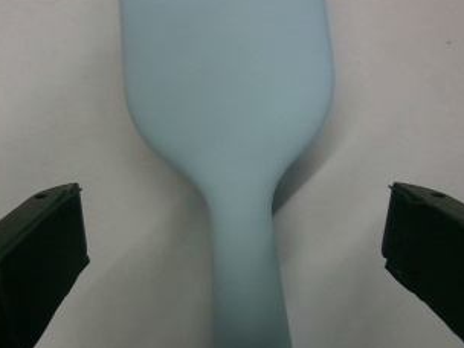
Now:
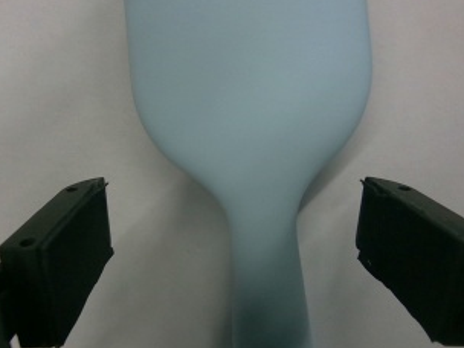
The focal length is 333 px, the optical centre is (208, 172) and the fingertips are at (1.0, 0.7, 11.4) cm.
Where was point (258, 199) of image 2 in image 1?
[237, 189]
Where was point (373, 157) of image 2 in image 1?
[344, 159]
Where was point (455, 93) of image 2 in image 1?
[415, 104]
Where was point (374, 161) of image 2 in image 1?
[346, 162]
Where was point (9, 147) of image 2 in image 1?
[9, 153]
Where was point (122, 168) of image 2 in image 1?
[116, 174]
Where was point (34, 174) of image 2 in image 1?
[31, 181]
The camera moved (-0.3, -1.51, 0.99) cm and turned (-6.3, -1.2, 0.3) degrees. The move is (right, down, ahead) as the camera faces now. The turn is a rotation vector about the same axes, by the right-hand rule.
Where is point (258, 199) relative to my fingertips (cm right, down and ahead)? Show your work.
In image 1: (237, 189)
Lens distortion: small
Corrected for the turn = (237, 189) rotated by (6.3, 1.2, -0.3) degrees = (244, 152)
Parallax in y = 152 − 199 = -47 px
Pixels from centre = 152 − 172 = -20 px
Depth = (focal length × move down − pixels from centre × move ahead) / parallax = (333 × (-1.51) − (-20) × 0.99) / (-47) = (-502.83 − (-19.8)) / (-47) = -483.03 / (-47) = 10.3 cm
Right of the camera = (x − centre x) × depth / focal length = (258 − 208) × 10.3 / 333 = 1.5 cm
Down from the camera = (y − centre y) × depth / focal length = (199 − 172) × 10.3 / 333 = 0.8 cm
From the fingertips = (right, down, depth) − fingertips = (1.5, 0.8, 10.3) − (1.0, 0.7, 11.4) = (0.5, 0.1, -1.1) cm
Would the fingertips close on that exact spot? yes
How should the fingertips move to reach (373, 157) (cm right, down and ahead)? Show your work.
In image 1: (344, 159)
Lens distortion: small
Corrected for the turn = (344, 159) rotated by (6.3, 1.2, -0.3) degrees = (354, 121)
Parallax in y = 121 − 157 = -36 px
Pixels from centre = 121 − 172 = -51 px
Depth = (focal length × move down − pixels from centre × move ahead) / parallax = (333 × (-1.51) − (-51) × 0.99) / (-36) = (-502.83 − (-50.49)) / (-36) = -452.34 / (-36) = 12.6 cm
Right of the camera = (x − centre x) × depth / focal length = (373 − 208) × 12.6 / 333 = 6.2 cm
Down from the camera = (y − centre y) × depth / focal length = (157 − 172) × 12.6 / 333 = -0.6 cm
From the fingertips = (right, down, depth) − fingertips = (6.2, -0.6, 12.6) − (1.0, 0.7, 11.4) = (5.2, -1.3, 1.2) cm
Would the fingertips close on that exact spot? no
